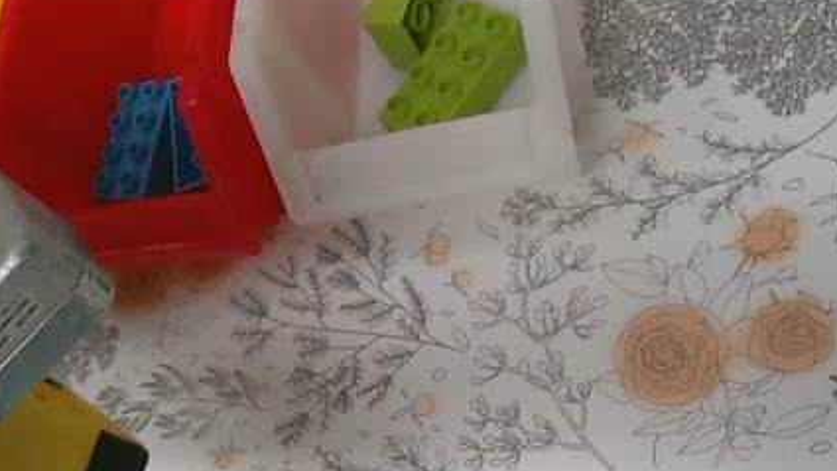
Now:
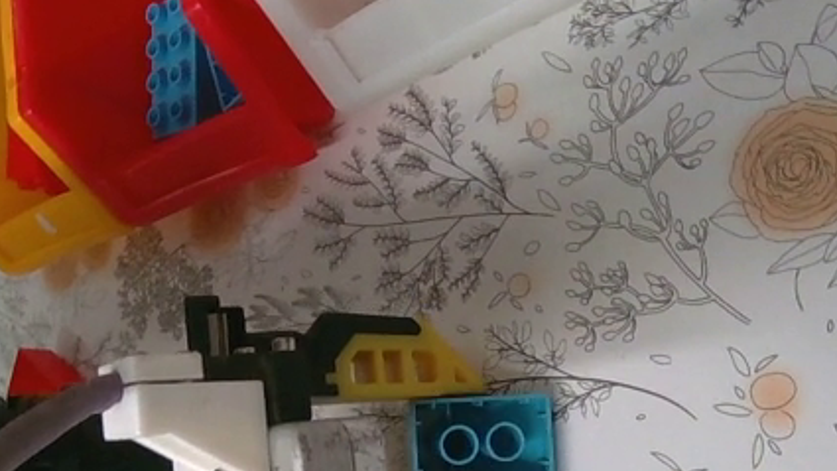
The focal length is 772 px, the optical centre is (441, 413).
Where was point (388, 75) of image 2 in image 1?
[346, 203]
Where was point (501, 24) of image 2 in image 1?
[453, 188]
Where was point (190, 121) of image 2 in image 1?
[137, 192]
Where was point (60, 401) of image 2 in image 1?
moved
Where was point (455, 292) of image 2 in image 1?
[363, 399]
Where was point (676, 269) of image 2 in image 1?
[560, 416]
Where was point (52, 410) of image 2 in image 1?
moved
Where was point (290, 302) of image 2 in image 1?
[196, 377]
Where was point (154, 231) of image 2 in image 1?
hidden
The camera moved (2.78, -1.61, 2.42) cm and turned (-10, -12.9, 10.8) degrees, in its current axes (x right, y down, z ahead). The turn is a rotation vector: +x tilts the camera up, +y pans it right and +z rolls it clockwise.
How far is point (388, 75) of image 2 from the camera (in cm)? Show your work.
Same point in image 1: (346, 203)
Lens distortion: small
With the camera's turn undone = (346, 203) rotated by (10, 12.9, -10.8) degrees = (466, 59)
Shift in x = 466 - 388 = 78 px
Pixels from centre = 466 - 441 = 25 px
Depth = (focal length × move right - pixels from centre × move ahead) / shift = (772 × 2.78 - 25 × 2.42) / 78 = (2146.16 - 60.5) / 78 = 2085.66 / 78 = 26.7 cm
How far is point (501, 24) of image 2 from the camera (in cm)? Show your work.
Same point in image 1: (453, 188)
Lens distortion: small
With the camera's turn undone = (453, 188) rotated by (10, 12.9, -10.8) degrees = (576, 10)
Shift in x = 576 - 501 = 75 px
Pixels from centre = 576 - 441 = 135 px
Depth = (focal length × move right - pixels from centre × move ahead) / shift = (772 × 2.78 - 135 × 2.42) / 75 = (2146.16 - 326.7) / 75 = 1819.46 / 75 = 24.3 cm
